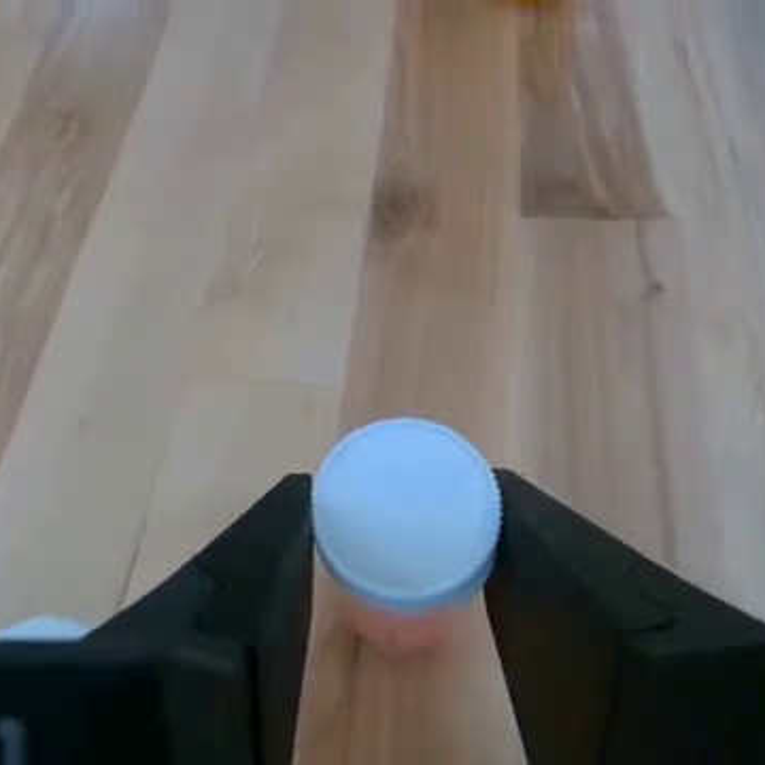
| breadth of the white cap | 1.0in. |
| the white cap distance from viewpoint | 3.6in. |
